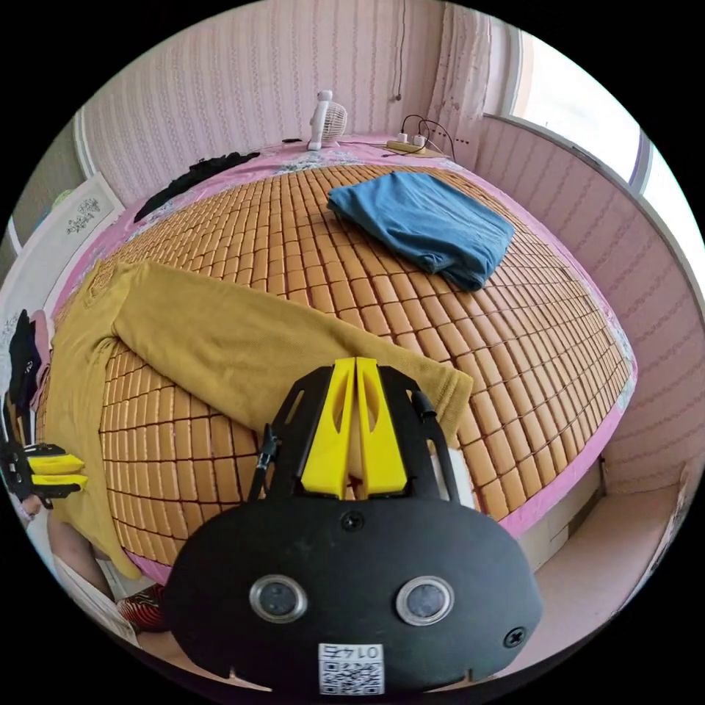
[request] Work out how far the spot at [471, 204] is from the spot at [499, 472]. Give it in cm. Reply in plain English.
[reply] The real-world distance between the spot at [471, 204] and the spot at [499, 472] is approximately 49.0 centimetres.
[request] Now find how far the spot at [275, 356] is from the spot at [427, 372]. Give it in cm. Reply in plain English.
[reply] The estimated distance from the spot at [275, 356] to the spot at [427, 372] is 14.4 centimetres.
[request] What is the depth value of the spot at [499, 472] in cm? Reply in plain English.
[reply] The z-distance from the camera to the spot at [499, 472] is 14.7 centimetres.
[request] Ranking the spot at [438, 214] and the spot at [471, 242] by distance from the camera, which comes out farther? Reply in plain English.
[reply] Between the spot at [438, 214] and the spot at [471, 242], the one lying at greater depth is the spot at [438, 214].
